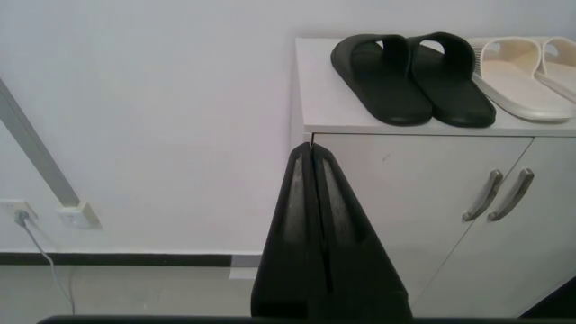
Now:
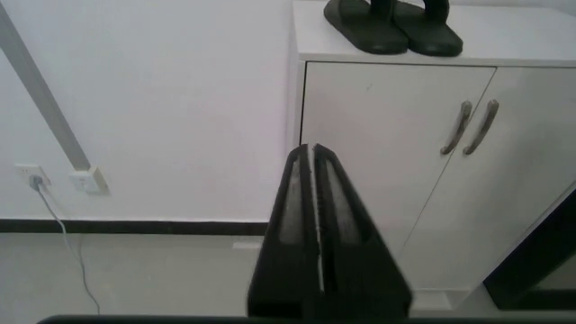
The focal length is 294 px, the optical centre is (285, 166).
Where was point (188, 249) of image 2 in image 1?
[183, 284]
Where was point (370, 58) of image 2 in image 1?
[387, 129]
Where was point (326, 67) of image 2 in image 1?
[335, 140]
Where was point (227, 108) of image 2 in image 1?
[224, 146]
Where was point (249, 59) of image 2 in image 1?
[248, 97]
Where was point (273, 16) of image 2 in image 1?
[274, 53]
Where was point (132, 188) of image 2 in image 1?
[124, 223]
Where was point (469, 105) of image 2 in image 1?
[499, 174]
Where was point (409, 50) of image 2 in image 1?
[432, 119]
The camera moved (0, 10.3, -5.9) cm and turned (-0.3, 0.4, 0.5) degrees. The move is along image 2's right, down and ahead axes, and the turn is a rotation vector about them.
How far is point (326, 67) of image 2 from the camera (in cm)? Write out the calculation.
Same point in image 1: (335, 140)
Lens distortion: small
Corrected for the turn = (335, 140) rotated by (0.3, -0.4, -0.5) degrees = (333, 138)
Shift in y = 138 - 67 = 71 px
Pixels from centre = 138 - 166 = -28 px
Depth = (focal length · move down - pixels from centre · move ahead) / shift = (294 · 10.3 - (-28) · (-5.9)) / 71 = (3028.2 - 165.2) / 71 = 2863 / 71 = 40.3 cm
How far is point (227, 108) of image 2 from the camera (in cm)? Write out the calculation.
Same point in image 1: (224, 146)
Lens distortion: small
Corrected for the turn = (224, 146) rotated by (0.3, -0.4, -0.5) degrees = (222, 145)
Shift in y = 145 - 108 = 37 px
Pixels from centre = 145 - 166 = -21 px
Depth = (focal length · move down - pixels from centre · move ahead) / shift = (294 · 10.3 - (-21) · (-5.9)) / 37 = (3028.2 - 123.9) / 37 = 2904.3 / 37 = 78.5 cm
